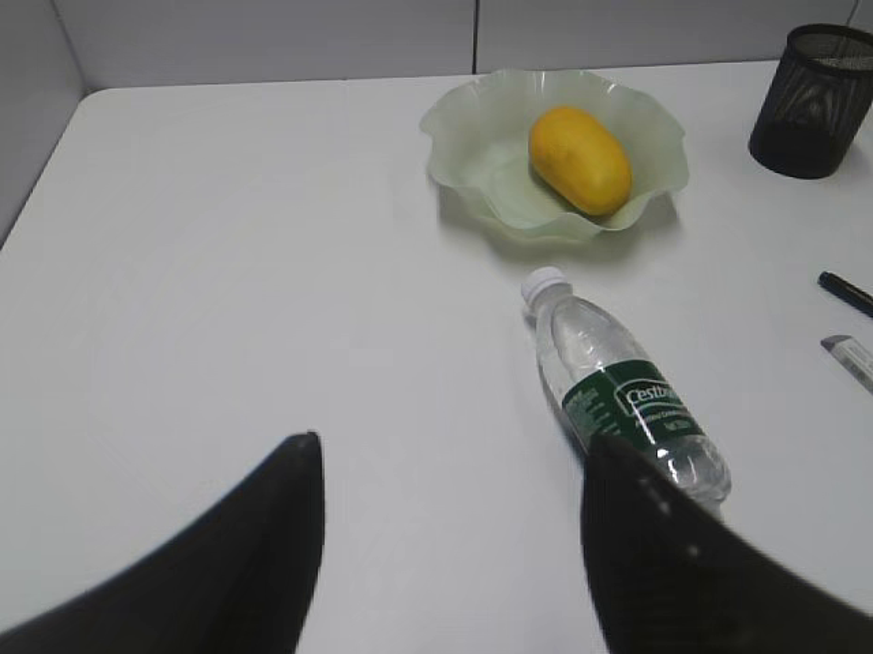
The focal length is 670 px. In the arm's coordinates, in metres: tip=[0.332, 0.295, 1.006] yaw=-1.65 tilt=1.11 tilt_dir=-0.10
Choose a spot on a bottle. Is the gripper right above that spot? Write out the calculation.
Bottle: pixel (628, 402)
Spot straight below the gripper: below the image
Offset right in the image ≈ 0.108 m
Offset up in the image ≈ 0.149 m
Image right, in the arm's axes = (cos(yaw), sin(yaw)) = (cos(-1.65), sin(-1.65)) = (-0.079, -0.997)
Image up, in the arm's axes = (-sin(yaw), cos(yaw)) = (0.997, -0.079)
Move = offset right × image right + offset up × image up = 0.108 × (-0.079, -0.997) + 0.149 × (0.997, -0.079) = (0.140, -0.119) m
New position = tip + move = (0.332, 0.295) + (0.140, -0.119) = (0.472, 0.176) m
Length of the move = √(0.140² + (-0.119)²) = 0.184 m
Lined up (within 0.02 m)? 0.184 ≥ 0.02, so no
